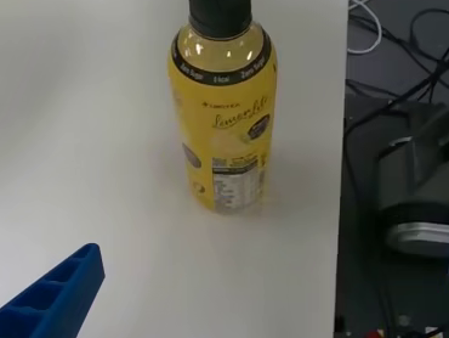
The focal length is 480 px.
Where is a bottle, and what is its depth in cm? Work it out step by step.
Pixel: (222, 94)
Opposite edges: (174, 97), (277, 81)
Apparent size = √((277 − 174)² + (97 − 81)²) = 104 px
Actual size ≈ 5.9 cm
Depth = focal length × actual size ÷ apparent size = 480 × 5.9 ÷ 104 = 27.2 cm
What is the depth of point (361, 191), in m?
0.99
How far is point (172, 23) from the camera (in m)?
0.50
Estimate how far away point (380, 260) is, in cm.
91.1
